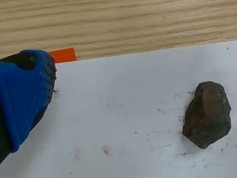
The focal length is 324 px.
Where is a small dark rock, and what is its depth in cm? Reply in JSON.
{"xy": [206, 115], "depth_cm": 13.5}
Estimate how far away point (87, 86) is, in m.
0.154
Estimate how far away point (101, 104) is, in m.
0.154
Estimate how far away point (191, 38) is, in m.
0.158
